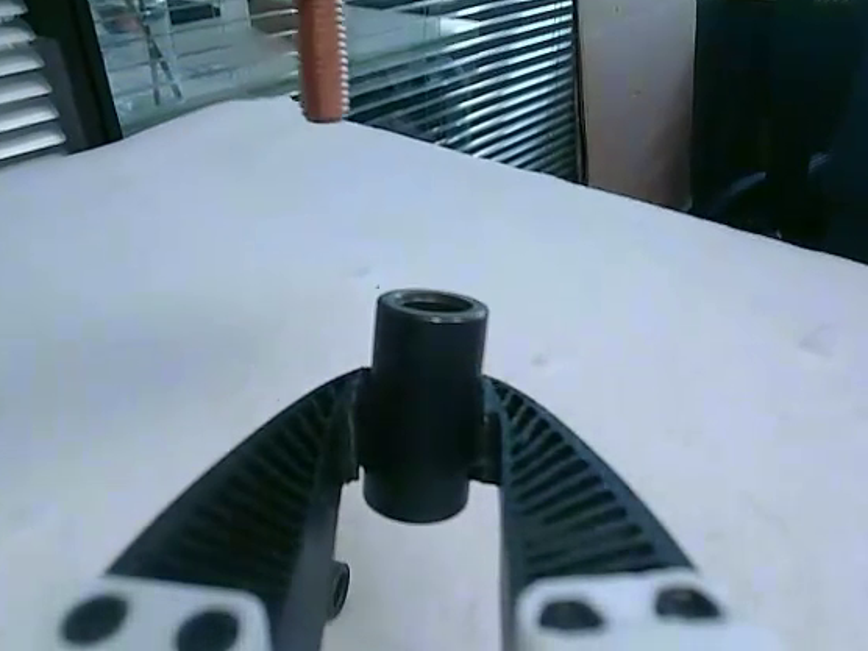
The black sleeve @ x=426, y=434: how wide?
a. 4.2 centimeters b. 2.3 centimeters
b
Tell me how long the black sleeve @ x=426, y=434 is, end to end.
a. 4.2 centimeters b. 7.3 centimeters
a
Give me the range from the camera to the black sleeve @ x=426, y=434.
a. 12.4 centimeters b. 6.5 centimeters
a
